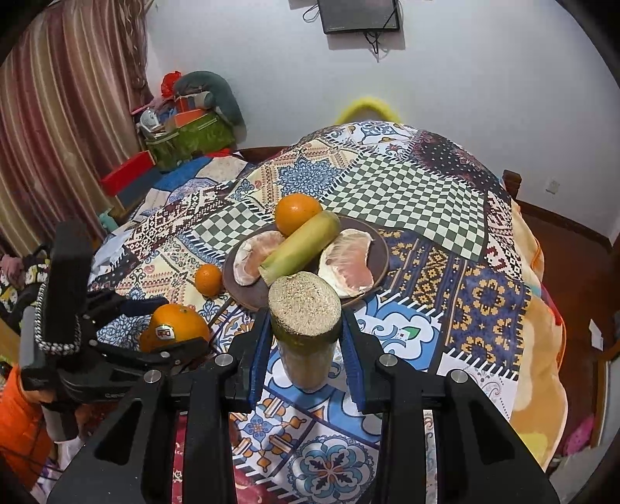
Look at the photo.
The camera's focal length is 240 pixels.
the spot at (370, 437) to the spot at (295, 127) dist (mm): 1605
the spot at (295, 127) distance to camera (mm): 1405
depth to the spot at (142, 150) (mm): 1436
